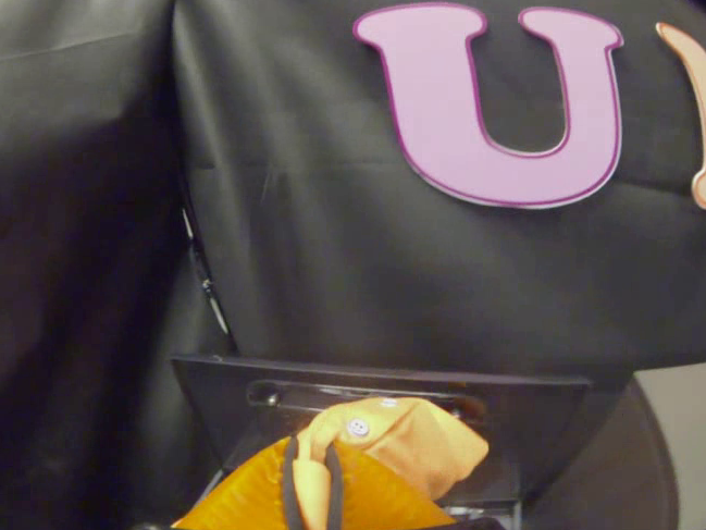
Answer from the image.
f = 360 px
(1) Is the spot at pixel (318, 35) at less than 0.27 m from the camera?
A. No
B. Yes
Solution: A. No
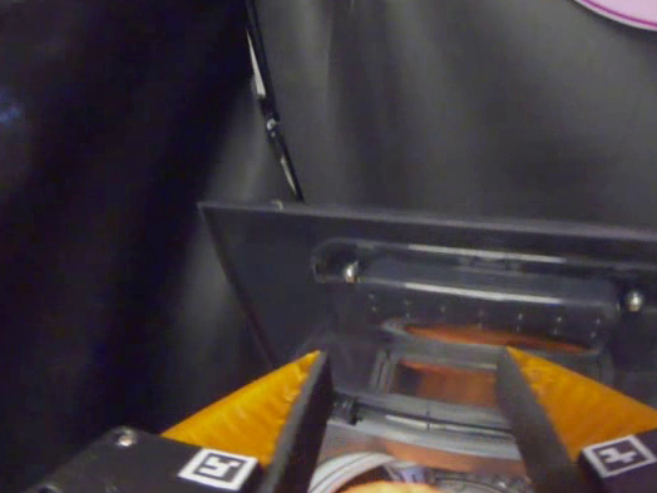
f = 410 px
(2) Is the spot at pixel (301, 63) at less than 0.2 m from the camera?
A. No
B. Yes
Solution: A. No
